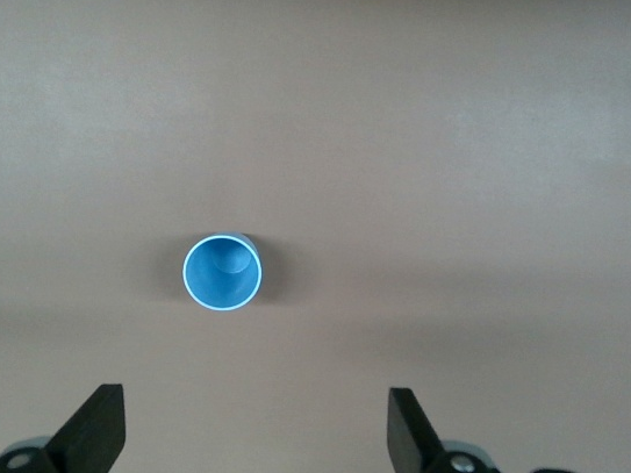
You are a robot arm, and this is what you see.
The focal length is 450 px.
Estimate how far the light-blue cup sits to the left or right of the gripper tips. Give it in mm.
Left by 67 mm.

Along the approach axis only, how far from the fingertips to the light-blue cup (mm)?
Around 391 mm.

